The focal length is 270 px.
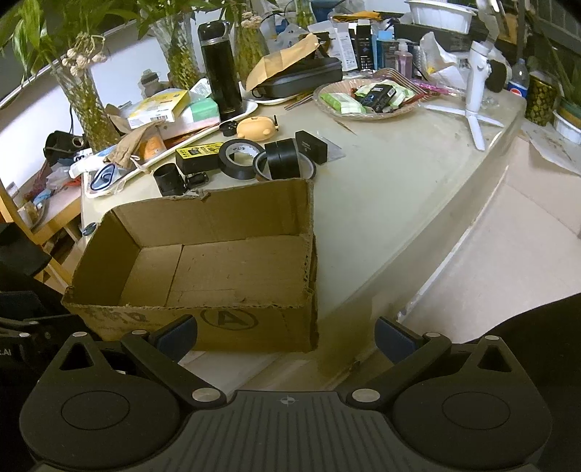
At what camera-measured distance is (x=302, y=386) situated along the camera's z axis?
232 millimetres

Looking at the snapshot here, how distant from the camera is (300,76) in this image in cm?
52.0

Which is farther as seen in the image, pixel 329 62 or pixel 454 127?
pixel 329 62

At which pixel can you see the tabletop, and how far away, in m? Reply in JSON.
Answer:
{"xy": [399, 182], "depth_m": 0.341}

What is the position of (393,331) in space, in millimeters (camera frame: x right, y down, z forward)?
(45, 33, 105)

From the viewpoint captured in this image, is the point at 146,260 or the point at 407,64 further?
the point at 407,64

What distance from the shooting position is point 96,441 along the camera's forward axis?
1.32 inches

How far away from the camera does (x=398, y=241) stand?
0.279 metres

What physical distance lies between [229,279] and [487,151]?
48.6 centimetres

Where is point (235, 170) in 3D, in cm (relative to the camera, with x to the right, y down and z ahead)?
(-7.0, -11.1, 35.6)

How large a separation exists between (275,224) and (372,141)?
10.25 inches

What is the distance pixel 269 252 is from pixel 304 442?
0.239 meters

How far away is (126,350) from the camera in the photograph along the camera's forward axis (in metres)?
0.072

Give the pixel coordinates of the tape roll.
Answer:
(240, 158)

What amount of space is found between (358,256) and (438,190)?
0.546ft

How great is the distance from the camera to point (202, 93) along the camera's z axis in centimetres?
53.0

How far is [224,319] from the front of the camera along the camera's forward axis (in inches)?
6.70

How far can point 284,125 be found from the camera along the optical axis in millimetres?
494

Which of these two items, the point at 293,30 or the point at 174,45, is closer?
the point at 174,45

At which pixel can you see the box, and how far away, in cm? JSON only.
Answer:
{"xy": [218, 254], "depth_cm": 28.7}
